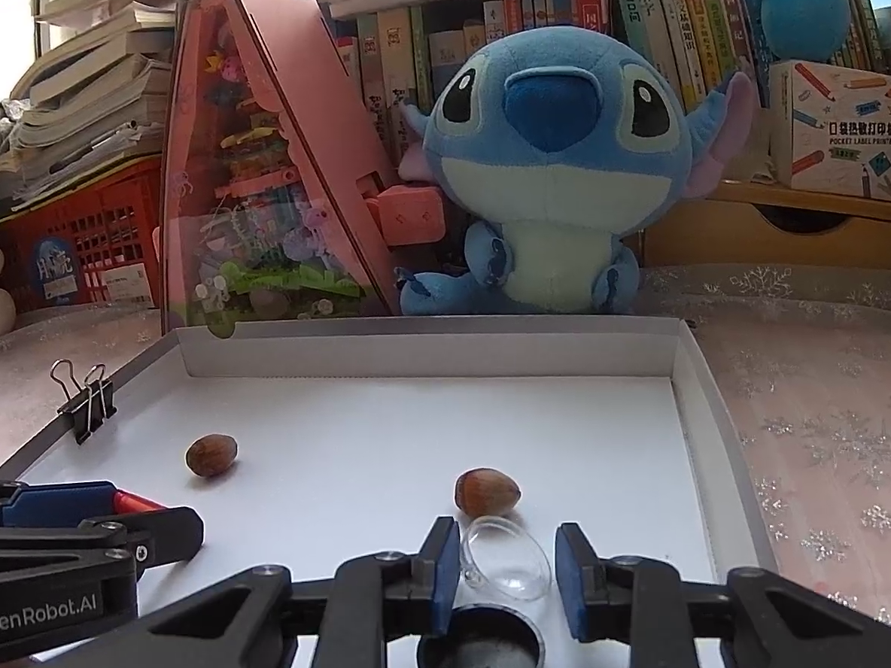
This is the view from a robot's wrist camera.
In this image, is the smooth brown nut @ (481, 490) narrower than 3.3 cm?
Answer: Yes.
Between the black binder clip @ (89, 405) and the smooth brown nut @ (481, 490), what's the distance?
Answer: approx 21.1 cm
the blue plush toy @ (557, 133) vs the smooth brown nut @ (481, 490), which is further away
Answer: The blue plush toy sits farther back.
